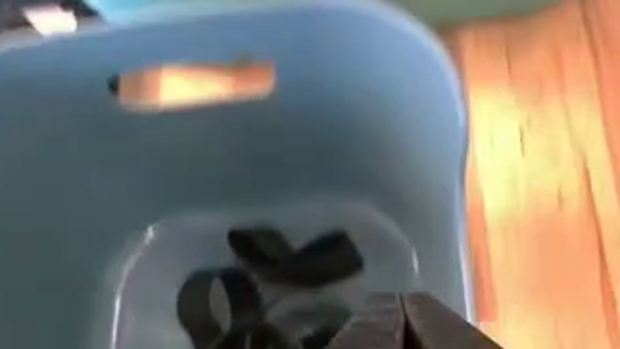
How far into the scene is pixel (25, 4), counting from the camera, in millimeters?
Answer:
353 mm
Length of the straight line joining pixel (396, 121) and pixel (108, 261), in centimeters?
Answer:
15.4 cm
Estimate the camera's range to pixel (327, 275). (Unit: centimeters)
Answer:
26.2 cm
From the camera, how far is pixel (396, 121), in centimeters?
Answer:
21.2 cm
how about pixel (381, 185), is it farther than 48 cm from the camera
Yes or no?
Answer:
no
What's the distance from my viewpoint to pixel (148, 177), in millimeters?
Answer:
269 mm
